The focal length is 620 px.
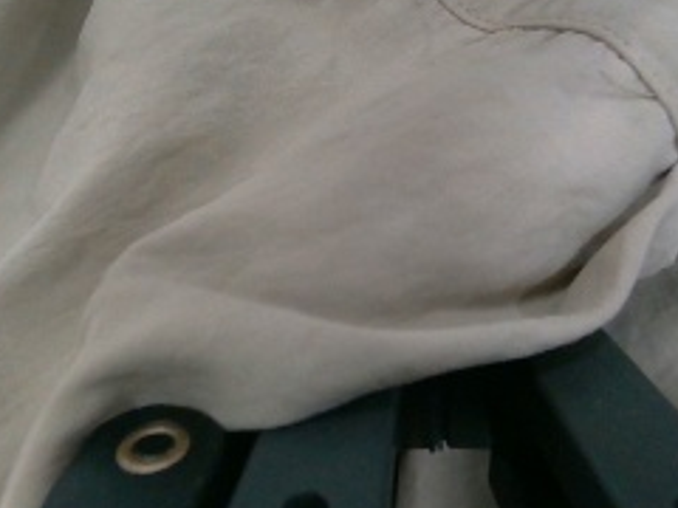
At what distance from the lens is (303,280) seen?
0.069 m

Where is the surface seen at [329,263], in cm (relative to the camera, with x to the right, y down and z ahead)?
(-0.1, 0.1, 6.9)

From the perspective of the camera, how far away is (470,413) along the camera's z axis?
0.077 m

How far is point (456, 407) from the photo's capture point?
0.255ft

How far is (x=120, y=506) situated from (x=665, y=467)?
45 mm

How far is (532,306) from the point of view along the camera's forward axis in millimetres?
71

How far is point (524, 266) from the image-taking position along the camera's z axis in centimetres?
6.9

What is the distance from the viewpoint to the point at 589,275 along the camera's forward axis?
71 millimetres

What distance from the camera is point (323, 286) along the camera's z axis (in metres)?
0.069

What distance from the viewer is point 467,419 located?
3.05 inches

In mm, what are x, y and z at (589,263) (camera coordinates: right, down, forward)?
(30, 1, 72)

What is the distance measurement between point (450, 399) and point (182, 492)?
0.037m

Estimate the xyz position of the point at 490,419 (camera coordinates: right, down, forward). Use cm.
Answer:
(1.9, 2.1, 7.7)

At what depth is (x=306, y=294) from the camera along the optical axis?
0.069 meters
